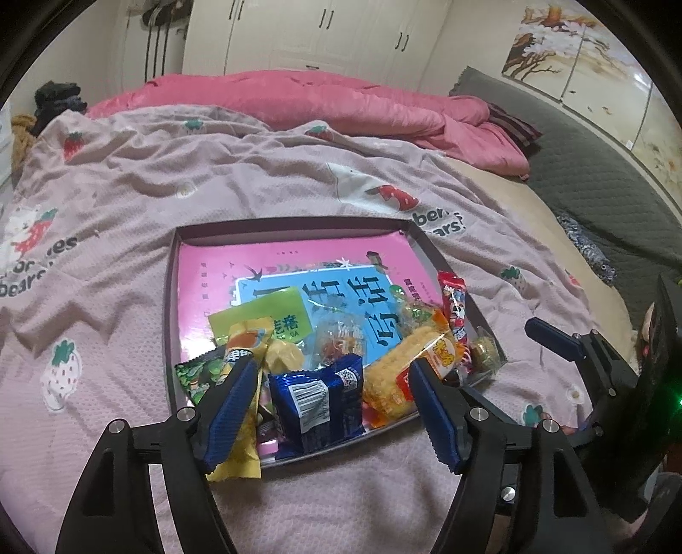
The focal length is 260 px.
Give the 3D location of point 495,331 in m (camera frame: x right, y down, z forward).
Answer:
(0.203, 0.051, 0.289)

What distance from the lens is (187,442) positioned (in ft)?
0.20

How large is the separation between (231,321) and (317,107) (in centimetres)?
59.9

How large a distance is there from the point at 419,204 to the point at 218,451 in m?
0.41

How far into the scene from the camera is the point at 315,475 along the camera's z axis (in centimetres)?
15.5

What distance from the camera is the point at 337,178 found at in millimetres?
378

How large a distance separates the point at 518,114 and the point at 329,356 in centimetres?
186.6

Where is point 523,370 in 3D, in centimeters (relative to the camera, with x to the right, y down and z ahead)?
(22.4, 9.3, 24.6)

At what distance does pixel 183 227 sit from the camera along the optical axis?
23.0 centimetres

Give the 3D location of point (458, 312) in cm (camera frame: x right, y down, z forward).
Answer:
(12.2, 2.1, 24.4)

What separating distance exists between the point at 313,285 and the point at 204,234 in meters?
0.13

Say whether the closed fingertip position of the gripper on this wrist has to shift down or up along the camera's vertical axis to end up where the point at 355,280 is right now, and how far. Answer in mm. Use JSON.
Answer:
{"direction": "up", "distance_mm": 48}

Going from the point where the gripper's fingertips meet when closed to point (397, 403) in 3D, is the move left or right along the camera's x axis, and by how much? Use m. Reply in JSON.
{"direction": "right", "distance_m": 0.046}

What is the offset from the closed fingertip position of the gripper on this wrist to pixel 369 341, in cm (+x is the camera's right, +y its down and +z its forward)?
(3.1, 1.1, 10.8)

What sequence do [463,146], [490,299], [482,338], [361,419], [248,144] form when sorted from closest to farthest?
1. [361,419]
2. [482,338]
3. [490,299]
4. [248,144]
5. [463,146]

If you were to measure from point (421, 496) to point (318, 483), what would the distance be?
0.282 feet

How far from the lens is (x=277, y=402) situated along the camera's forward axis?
0.14 meters

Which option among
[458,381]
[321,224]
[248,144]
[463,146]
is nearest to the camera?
[458,381]

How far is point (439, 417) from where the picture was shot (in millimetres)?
74

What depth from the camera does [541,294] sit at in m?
0.36

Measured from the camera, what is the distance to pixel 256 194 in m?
0.33

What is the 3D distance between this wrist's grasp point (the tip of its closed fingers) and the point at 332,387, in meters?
0.03

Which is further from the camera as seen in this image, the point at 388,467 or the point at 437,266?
the point at 437,266

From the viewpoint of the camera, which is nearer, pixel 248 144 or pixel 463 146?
pixel 248 144

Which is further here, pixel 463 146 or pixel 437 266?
pixel 463 146

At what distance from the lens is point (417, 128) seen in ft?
2.47

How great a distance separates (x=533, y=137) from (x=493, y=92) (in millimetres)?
558
